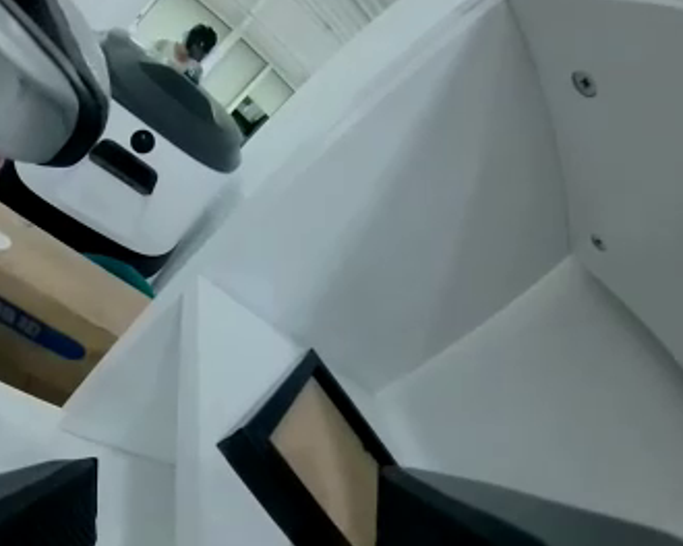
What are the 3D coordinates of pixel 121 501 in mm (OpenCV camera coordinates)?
(-226, 250, 227)

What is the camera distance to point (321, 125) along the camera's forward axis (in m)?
0.170

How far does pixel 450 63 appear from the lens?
159 millimetres

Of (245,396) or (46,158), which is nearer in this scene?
(46,158)

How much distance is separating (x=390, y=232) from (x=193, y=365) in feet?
0.498

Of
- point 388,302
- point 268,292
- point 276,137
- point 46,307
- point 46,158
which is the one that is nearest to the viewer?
point 46,158

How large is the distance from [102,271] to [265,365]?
2.170 feet

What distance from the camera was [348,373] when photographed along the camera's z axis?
29.1cm

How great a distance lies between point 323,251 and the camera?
0.683 ft

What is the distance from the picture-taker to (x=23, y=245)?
428mm

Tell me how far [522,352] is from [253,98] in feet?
23.459

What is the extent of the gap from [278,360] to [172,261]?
939 mm

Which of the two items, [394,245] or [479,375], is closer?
[394,245]

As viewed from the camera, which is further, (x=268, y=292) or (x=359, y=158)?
(x=268, y=292)

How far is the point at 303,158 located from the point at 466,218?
5.16 inches

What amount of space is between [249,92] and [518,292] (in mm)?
7100

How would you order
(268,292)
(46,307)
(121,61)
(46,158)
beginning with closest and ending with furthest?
(46,158) → (268,292) → (46,307) → (121,61)

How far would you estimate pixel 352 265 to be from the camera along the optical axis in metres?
0.225

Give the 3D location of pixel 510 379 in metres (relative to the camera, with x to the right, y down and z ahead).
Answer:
(0.152, 0.087, 0.268)

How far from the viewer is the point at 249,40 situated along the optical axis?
487.5cm

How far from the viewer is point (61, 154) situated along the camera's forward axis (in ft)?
0.201

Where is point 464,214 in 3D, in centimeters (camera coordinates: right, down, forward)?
(8.8, -4.2, 23.3)

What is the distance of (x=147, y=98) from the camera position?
1.922 ft
